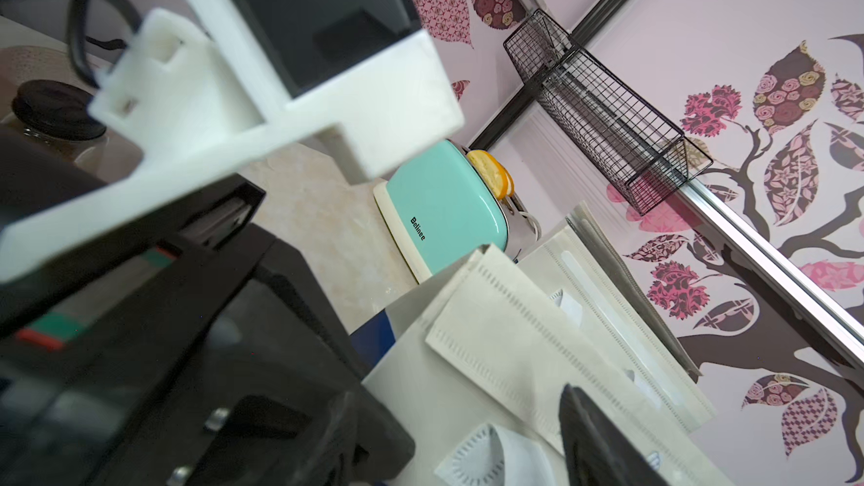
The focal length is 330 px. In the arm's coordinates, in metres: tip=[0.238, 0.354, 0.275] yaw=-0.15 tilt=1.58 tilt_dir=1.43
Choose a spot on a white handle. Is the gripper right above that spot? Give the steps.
White handle: at (511, 472)
Going straight down, the gripper lands at: (384, 466)
Gap right in the image ≈ 0.041 m
Gap up in the image ≈ 0.006 m
Image right, in the arm's axes = (cos(yaw), sin(yaw)) = (cos(-0.15), sin(-0.15)) = (0.989, -0.149)
Image up, in the arm's axes = (-sin(yaw), cos(yaw)) = (0.149, 0.989)
Move = gap right × image right + gap up × image up = 0.041 × (0.989, -0.149) + 0.006 × (0.149, 0.989) = (0.041, 0.000) m
Target = tip + move = (0.238, 0.354) + (0.041, 0.000) = (0.279, 0.354) m
Distance to move = √(0.041² + 0.000²) = 0.041 m
Lined up (within 0.02 m)? 0.041 ≥ 0.02, so no
